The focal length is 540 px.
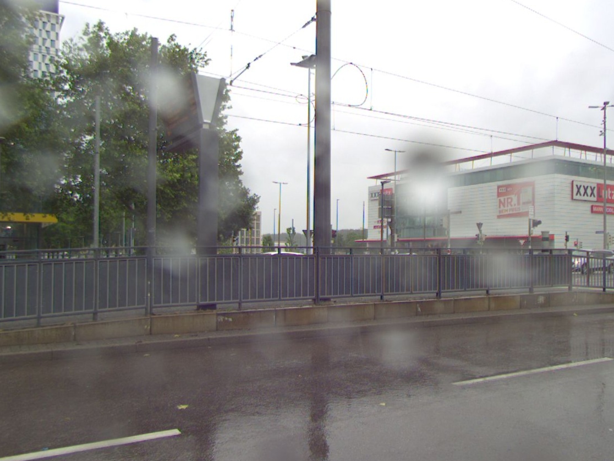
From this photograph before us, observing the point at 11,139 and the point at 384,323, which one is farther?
the point at 11,139

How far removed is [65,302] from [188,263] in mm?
1766

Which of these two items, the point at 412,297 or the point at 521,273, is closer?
the point at 412,297

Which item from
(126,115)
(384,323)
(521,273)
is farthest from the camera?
(126,115)

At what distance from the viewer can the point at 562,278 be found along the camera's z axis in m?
12.8

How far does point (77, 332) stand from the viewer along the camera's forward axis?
7181 mm

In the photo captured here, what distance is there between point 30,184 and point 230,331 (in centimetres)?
2826

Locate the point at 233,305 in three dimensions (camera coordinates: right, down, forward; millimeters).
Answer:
(-1154, 1124, 8438)

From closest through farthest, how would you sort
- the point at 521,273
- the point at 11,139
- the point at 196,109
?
the point at 196,109 → the point at 521,273 → the point at 11,139

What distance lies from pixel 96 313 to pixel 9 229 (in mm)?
50405

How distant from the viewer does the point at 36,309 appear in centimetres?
702

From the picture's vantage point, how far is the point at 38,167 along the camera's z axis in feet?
104

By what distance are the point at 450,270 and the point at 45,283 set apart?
7.40 meters

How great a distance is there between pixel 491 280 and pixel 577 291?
2.82 metres

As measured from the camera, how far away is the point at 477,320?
1026 centimetres

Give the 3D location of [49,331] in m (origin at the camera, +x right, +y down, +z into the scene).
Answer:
(-3.35, 1.26, 7.02)

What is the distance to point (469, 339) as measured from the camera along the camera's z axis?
430 inches

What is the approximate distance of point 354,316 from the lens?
9.37 metres

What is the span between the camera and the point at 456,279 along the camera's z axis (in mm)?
11052

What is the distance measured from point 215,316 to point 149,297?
40.1 inches

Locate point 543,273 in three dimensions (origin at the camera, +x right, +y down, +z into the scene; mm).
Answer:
(5445, 950, 12440)

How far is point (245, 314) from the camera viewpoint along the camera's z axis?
27.6 feet

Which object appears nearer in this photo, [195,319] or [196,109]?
[195,319]
